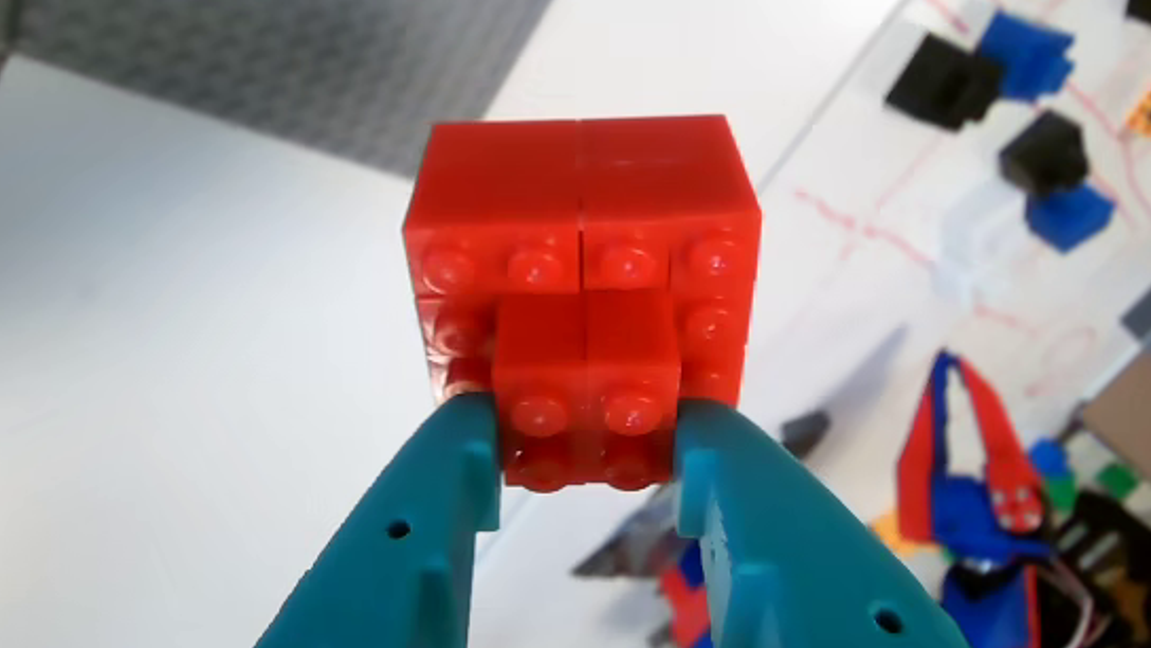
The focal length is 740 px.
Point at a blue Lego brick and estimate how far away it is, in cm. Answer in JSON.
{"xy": [1033, 51], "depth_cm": 26.9}
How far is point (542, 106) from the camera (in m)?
0.23
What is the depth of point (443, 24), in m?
0.20
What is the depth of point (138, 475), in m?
0.25
